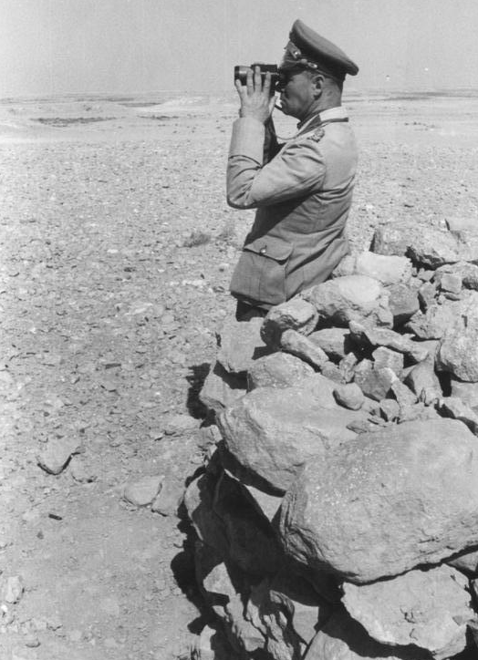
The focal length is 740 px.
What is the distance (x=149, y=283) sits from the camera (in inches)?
321

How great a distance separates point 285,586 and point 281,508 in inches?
16.5

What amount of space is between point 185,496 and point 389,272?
1.84m

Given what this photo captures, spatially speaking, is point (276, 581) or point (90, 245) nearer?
point (276, 581)

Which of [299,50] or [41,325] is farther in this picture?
[41,325]

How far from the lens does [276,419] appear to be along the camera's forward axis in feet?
10.5

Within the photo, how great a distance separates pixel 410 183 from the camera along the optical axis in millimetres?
12875

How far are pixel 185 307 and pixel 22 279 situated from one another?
201 cm

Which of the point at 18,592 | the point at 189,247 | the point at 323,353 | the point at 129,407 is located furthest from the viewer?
the point at 189,247

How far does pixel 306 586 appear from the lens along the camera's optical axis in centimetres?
314

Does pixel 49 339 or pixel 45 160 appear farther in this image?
pixel 45 160

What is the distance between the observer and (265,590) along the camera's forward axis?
345cm

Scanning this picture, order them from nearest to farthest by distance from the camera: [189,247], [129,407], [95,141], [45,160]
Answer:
[129,407] → [189,247] → [45,160] → [95,141]

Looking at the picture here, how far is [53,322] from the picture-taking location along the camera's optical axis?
7369mm

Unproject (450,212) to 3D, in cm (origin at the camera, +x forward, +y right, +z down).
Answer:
(1085, 309, -172)

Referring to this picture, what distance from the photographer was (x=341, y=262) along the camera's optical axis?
176 inches

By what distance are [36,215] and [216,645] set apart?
7.62 metres

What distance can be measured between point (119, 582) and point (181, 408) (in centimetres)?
182

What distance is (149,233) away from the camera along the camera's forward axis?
31.5 feet

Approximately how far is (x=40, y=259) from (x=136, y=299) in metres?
1.69

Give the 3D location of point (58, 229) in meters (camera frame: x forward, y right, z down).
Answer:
(9.70, -2.36, -1.32)

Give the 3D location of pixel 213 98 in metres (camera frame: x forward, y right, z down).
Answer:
(26.91, -0.94, -8.39)

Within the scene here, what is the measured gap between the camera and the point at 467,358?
3.45 meters
